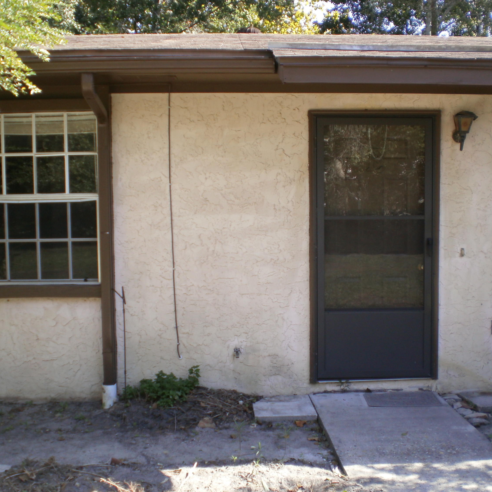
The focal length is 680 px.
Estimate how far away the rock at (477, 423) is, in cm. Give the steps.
Edge pixels: (468, 421), (489, 421)
True span ≈ 14.4 cm
Span in the image = 489 − 468 = 21 px
Depth = focal length × true span / span in the image = 680 × 14.4 / 21 = 466.3 cm
